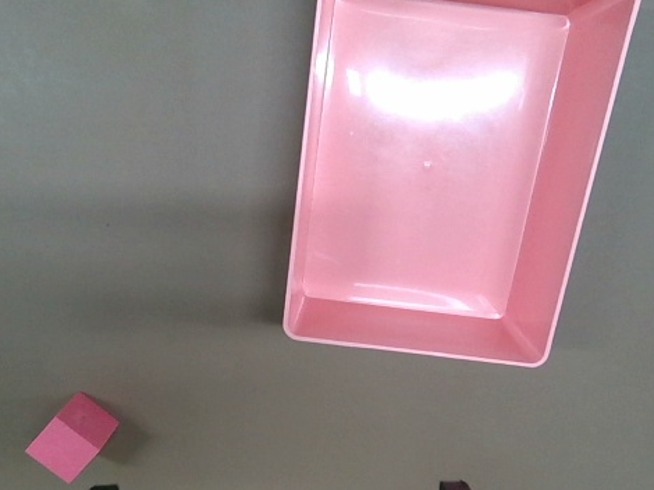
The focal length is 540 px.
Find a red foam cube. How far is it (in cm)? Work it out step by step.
Pixel: (77, 435)
Opposite edges: (53, 420), (94, 456)
Apparent size = √((94 − 53)² + (456 − 420)²) = 55 px
True size ≈ 5.8 cm
Distance = focal length × true size ÷ apparent size = 540 × 5.8 ÷ 55 = 56.9 cm
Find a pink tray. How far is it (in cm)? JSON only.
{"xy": [466, 73], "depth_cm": 50.5}
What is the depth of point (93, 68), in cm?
51.6
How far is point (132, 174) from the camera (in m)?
0.545
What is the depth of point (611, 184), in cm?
53.2
